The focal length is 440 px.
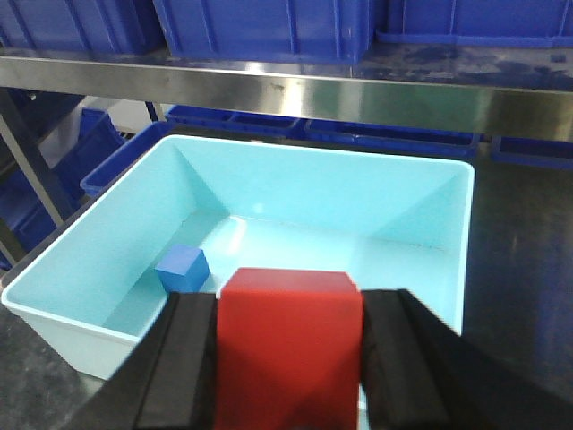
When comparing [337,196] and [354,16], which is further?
[354,16]

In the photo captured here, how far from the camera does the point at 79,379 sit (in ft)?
1.24

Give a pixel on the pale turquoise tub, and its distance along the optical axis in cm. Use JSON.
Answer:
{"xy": [53, 300], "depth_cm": 36.3}

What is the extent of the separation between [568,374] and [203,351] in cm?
35.6

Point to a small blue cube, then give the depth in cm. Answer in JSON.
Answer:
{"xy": [182, 267], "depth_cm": 41.7}

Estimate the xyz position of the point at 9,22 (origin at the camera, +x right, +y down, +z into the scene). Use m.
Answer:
(-0.460, -0.295, 0.740)

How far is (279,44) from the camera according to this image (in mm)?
638

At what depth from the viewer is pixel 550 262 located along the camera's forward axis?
16.68 inches

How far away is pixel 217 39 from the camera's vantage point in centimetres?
67.2

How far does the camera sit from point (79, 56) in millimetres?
718

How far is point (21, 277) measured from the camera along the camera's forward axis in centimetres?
33.8

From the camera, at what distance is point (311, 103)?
1.936 ft

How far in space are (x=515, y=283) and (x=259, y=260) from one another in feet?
0.80

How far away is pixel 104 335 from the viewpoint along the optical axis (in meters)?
0.30

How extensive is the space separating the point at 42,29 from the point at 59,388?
1.997ft

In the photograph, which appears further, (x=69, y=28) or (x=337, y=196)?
(x=69, y=28)

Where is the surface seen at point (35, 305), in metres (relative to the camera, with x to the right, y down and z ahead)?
(-0.196, 0.083, 0.349)

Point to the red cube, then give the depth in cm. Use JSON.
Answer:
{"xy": [289, 364], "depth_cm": 10.1}

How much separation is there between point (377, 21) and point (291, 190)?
33.0cm

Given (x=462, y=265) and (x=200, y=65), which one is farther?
(x=200, y=65)
